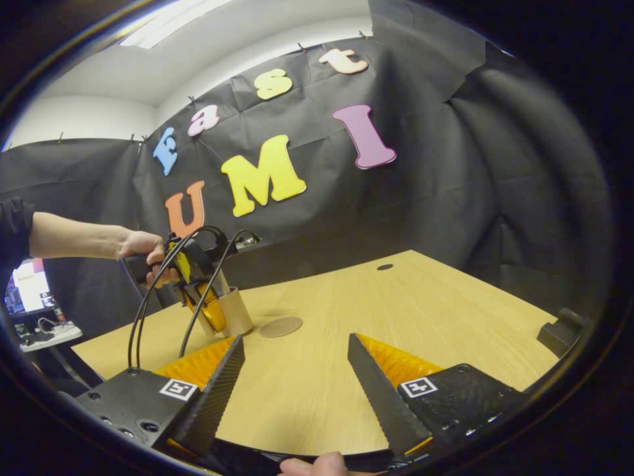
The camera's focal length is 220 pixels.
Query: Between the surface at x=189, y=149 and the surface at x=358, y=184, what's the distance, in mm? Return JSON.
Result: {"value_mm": 965}
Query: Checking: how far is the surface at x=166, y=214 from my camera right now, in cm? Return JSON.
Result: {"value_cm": 100.8}
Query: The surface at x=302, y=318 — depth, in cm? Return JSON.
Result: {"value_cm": 37.3}
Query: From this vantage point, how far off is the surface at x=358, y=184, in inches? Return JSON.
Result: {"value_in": 27.0}
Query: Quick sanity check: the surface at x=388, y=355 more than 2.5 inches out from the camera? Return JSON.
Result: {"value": true}
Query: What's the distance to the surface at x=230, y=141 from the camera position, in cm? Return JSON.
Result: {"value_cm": 85.3}
